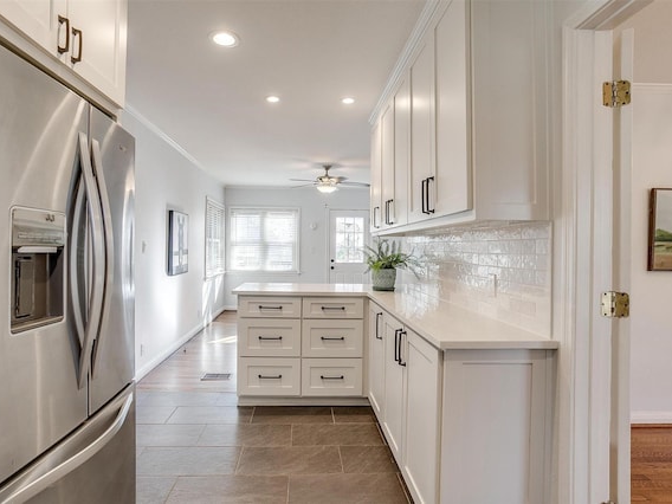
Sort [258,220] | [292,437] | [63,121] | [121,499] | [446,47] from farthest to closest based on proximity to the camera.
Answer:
[258,220] → [292,437] → [446,47] → [121,499] → [63,121]

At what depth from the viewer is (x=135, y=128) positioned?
3.67 m

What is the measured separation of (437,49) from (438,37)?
0.16 feet

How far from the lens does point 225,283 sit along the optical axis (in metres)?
7.83

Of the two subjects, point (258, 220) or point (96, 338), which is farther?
point (258, 220)

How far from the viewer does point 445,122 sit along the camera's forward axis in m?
1.79

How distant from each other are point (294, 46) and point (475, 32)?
1.23 metres

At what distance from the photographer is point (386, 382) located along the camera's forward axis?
2.49 metres

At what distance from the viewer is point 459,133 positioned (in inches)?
64.4

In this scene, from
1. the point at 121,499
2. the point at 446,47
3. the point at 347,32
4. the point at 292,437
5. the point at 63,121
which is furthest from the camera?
the point at 292,437

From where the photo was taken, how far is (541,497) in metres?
1.53

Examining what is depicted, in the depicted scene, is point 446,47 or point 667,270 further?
point 667,270

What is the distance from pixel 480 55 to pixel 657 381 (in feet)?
9.25

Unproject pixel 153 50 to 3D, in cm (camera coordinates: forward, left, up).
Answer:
(242, 114, 126)

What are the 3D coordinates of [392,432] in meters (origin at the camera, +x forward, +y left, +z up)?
(2.29, -0.33, -1.06)

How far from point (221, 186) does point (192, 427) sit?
5575 mm

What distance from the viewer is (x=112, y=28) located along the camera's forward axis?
4.69ft

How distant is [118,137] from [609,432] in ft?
6.83

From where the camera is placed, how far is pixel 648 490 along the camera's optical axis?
6.95 ft

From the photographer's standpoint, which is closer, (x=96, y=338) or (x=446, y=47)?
(x=96, y=338)

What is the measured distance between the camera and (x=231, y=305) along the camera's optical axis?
7.98 metres

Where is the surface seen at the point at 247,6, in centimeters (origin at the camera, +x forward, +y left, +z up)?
(201, 46, 127)

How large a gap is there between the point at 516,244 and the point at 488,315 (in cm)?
42
